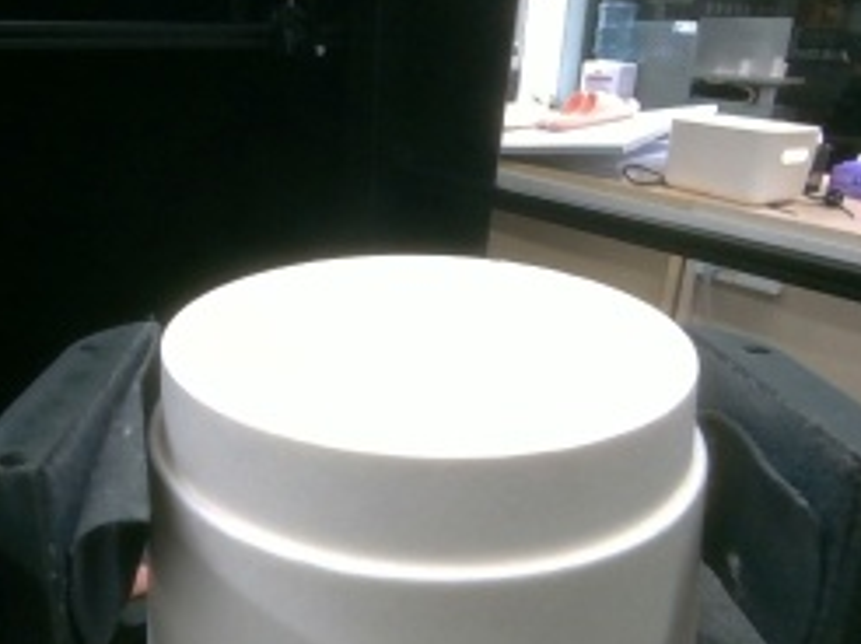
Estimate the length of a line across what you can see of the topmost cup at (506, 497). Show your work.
Real size ≈ 5.6 cm
Edges: (155, 497), (705, 497)
Size in the image = 705 − 155 = 550 px
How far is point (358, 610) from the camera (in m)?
0.066
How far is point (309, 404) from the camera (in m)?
0.071
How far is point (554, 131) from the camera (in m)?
1.909
